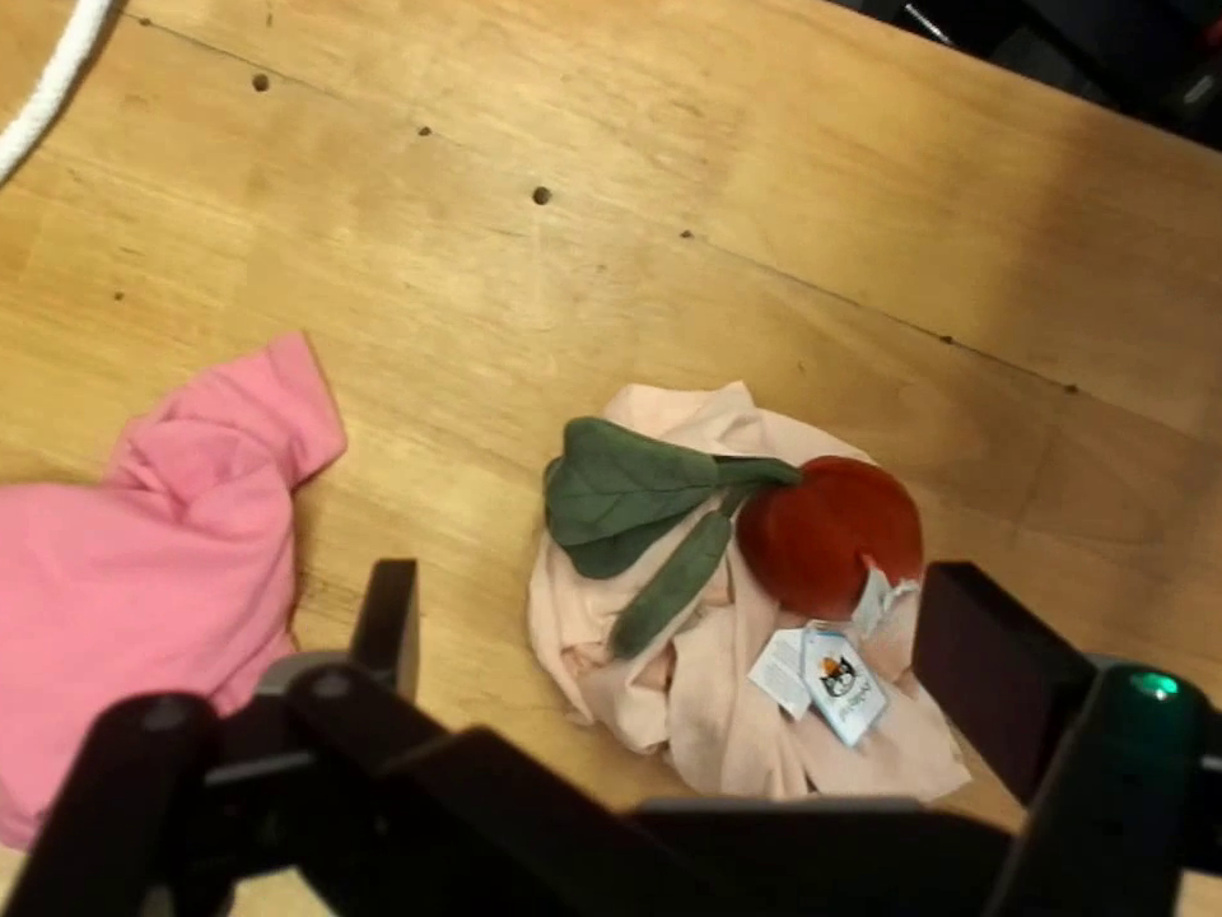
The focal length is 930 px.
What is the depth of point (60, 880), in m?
0.083
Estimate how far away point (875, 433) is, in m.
0.477
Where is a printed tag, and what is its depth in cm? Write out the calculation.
Position in the image: (777, 666)
Endpoints: (773, 634), (781, 707)
Apparent span = sqrt((781 - 773)^2 + (707 - 634)^2) = 73 px
Actual span ≈ 3.1 cm
Distance = focal length * actual span / apparent span = 930 * 3.1 / 73 = 39.5 cm
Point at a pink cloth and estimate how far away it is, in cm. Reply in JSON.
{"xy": [1, 606], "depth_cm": 42.5}
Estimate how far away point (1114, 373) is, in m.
0.476
